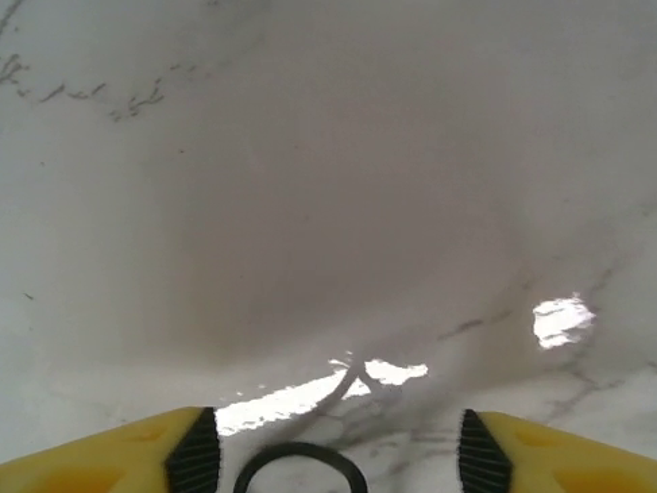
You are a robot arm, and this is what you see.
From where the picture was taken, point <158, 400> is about 11.1 centimetres away.
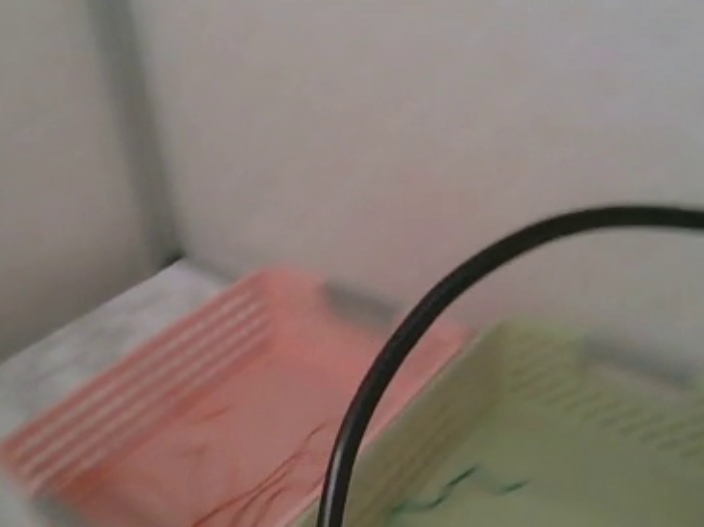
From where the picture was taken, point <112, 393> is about 56.3 centimetres away.
